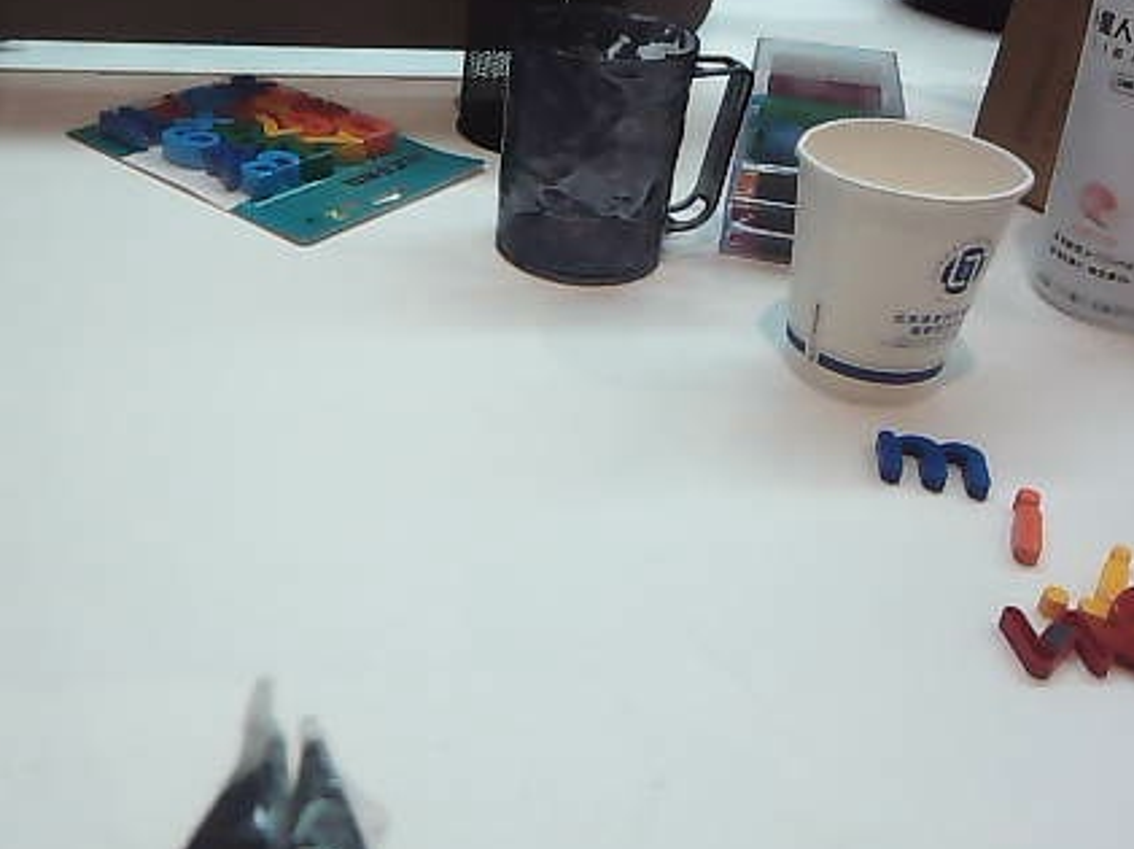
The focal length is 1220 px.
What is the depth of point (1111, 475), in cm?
40.8
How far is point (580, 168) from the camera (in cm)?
49.1
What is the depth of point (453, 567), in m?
0.352
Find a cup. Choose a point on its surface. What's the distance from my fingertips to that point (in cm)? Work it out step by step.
Where the fingertips would meet: at (286, 756), depth ≈ 9.6 cm
Cup: at (604, 79), depth ≈ 47.2 cm
Ahead = object depth - fingertip depth = 47.2 - 9.6 = 37.6 cm
Right of the fingertips ≈ 8.8 cm
Down from the fingertips ≈ -11.4 cm
Straight-line distance = √(ahead² + right² + down²) = √(37.6² + 8.8² + (-11.4)²) = 40.3 cm
